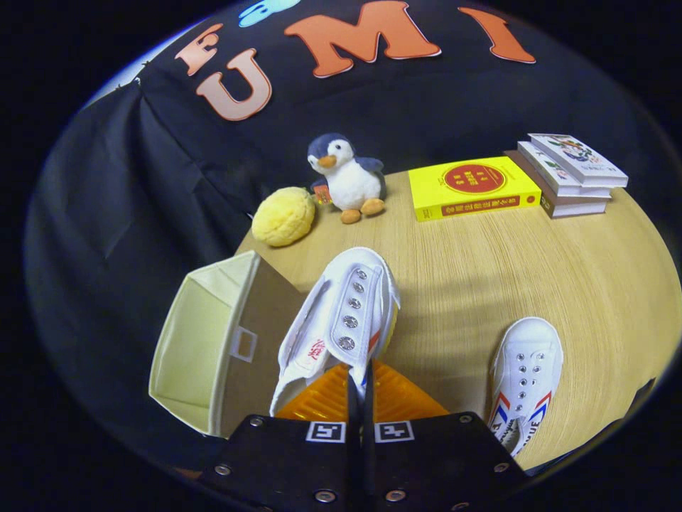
measured depth of the spot at pixel (207,333) = 34.5 cm.
measured depth of the spot at pixel (545,351) = 14.8 cm.
measured depth of the spot at pixel (528,357) = 15.5 cm.
measured depth of the spot at pixel (195,299) = 34.8 cm.
measured depth of the spot at pixel (560,258) = 23.6 cm.
measured depth of the spot at pixel (244,104) = 59.0 cm.
the spot at pixel (560,258) distance from the spot at pixel (545,351) = 19.0 cm.
range the spot at pixel (207,333) to the spot at pixel (244,104) = 79.8 cm.
